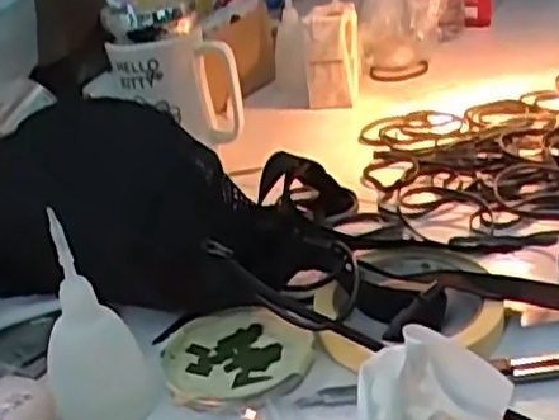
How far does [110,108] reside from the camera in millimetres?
522

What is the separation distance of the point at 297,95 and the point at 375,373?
509mm

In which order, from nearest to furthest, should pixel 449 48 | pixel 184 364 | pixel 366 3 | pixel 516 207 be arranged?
pixel 184 364
pixel 516 207
pixel 366 3
pixel 449 48

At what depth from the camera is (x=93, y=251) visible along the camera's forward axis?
0.497 m

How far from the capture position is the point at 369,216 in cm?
56.2

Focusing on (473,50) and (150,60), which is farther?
(473,50)

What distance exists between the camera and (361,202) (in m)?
0.600

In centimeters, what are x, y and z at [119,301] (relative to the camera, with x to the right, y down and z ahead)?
(-9.8, 5.6, 50.3)

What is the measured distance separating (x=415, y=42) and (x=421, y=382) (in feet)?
1.920

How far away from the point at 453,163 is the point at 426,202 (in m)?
0.061

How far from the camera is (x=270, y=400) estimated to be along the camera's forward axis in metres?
0.404

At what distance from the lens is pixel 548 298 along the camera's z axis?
44.1 centimetres

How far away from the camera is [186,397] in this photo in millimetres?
414

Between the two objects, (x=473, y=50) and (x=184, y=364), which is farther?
(x=473, y=50)

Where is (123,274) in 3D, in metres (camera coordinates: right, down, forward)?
(-0.093, 0.039, 0.489)

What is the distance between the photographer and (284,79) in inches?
33.31

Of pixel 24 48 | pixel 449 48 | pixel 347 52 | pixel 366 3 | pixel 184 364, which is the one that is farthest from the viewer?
pixel 449 48

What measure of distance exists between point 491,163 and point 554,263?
0.404 feet

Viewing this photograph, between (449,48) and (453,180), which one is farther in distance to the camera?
(449,48)

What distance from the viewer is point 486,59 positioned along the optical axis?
3.445ft

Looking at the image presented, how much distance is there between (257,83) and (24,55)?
329 mm

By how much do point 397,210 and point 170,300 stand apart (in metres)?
0.175

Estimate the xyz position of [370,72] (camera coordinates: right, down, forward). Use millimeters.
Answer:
(96, -144, 869)
